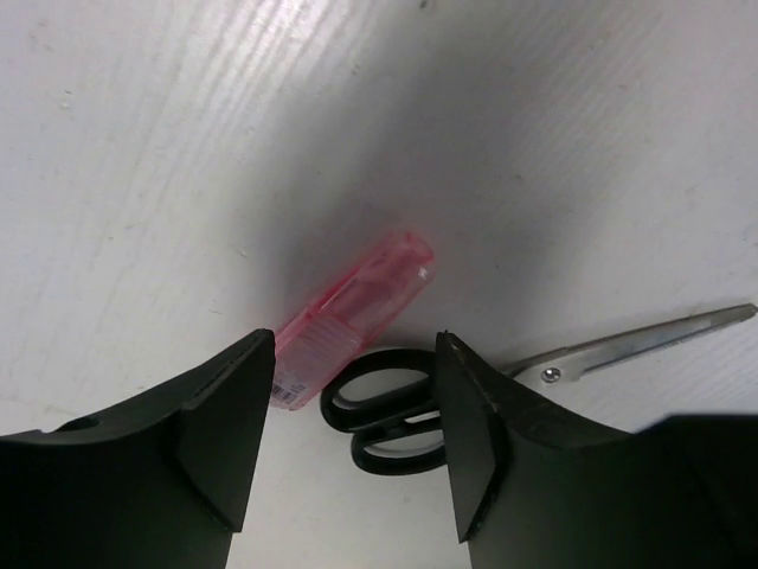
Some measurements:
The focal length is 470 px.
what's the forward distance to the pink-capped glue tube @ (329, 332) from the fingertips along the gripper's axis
about 0.7 cm

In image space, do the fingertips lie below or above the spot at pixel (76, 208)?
below

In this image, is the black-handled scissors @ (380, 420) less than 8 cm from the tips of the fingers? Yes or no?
yes

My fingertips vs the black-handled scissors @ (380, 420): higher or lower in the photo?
higher

